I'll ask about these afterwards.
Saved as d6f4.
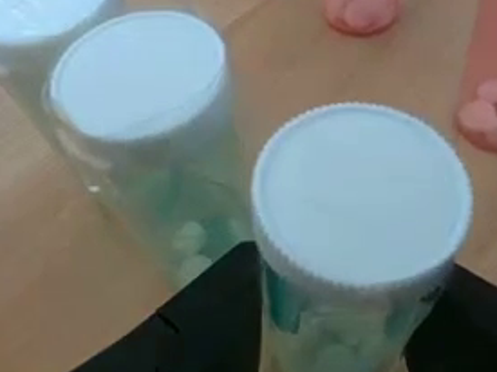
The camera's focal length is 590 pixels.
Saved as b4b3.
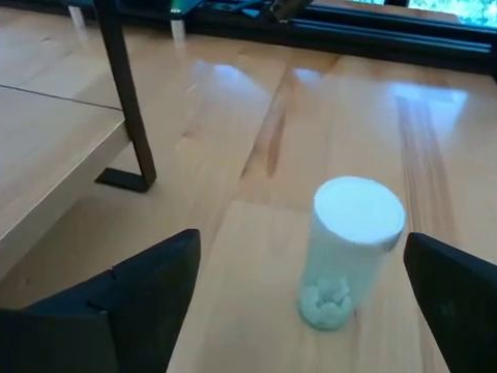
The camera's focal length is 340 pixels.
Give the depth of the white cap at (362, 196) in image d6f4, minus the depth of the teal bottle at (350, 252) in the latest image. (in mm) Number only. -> -23
